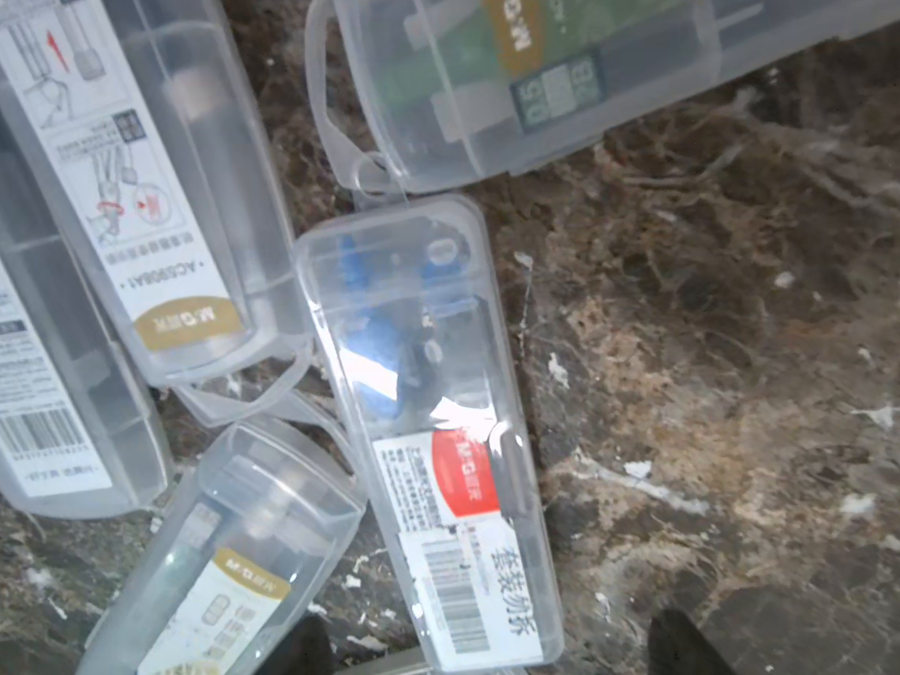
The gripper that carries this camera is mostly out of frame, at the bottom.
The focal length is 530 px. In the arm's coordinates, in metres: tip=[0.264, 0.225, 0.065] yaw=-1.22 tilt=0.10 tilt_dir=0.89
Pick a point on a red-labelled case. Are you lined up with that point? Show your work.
Red-labelled case: pixel (439, 460)
Where the gripper would land: (501, 498)
Error right in the image ~ -0.016 m
Error up in the image ~ 0.010 m
Image right, in the arm's axes = (cos(yaw), sin(yaw)) = (cos(-1.22), sin(-1.22)) = (0.344, -0.939)
Image up, in the arm's axes = (-sin(yaw), cos(yaw)) = (0.939, 0.344)
Move = error right * image right + error up * image up = -0.016 * (0.344, -0.939) + 0.010 * (0.939, 0.344) = (0.004, 0.018) m
Goal = tip + move = (0.264, 0.225) + (0.004, 0.018) = (0.268, 0.243) m
Distance to move = sqrt(0.004**2 + 0.018**2) = 0.018 m
Lined up (within 0.02 m)? 0.018 < 0.02, so yes
